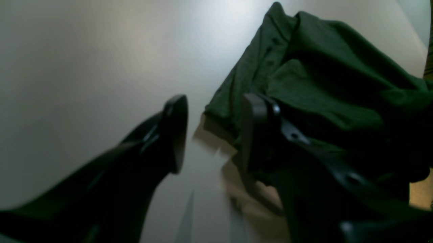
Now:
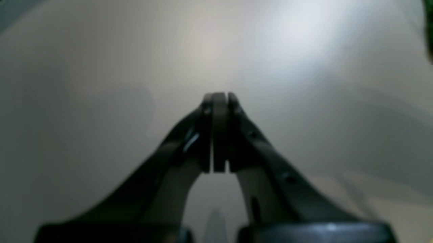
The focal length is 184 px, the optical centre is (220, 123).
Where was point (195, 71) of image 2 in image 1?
[115, 28]
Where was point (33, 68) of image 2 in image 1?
out of view
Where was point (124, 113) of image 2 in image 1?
[20, 85]
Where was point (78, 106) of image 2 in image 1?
out of view
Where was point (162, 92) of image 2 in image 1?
[74, 55]
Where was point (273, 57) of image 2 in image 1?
[205, 14]
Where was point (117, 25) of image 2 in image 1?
out of view
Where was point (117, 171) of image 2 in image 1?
[22, 160]
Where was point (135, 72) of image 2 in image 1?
[29, 32]
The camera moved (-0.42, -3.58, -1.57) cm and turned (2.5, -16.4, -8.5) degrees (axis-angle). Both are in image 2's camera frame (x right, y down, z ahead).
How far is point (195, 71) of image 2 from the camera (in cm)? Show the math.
Match in image 1: (115, 28)
Lens distortion: small
Without the rotation = (115, 28) rotated by (-2.5, 16.4, 8.5) degrees = (190, 38)
Disparity in y = 38 − 71 = -33 px
Pixels from centre = 38 − 123 = -85 px
Depth = (focal length × move down − pixels from centre × move ahead) / disparity = (184 × (-3.58) − (-85) × (-1.57)) / (-33) = (-658.72 − 133.45) / (-33) = -792.17 / (-33) = 24.0 cm
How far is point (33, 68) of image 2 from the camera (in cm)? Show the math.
Match in image 1: out of view, so can't triangulate
Estimated depth ≈ 23.4 cm
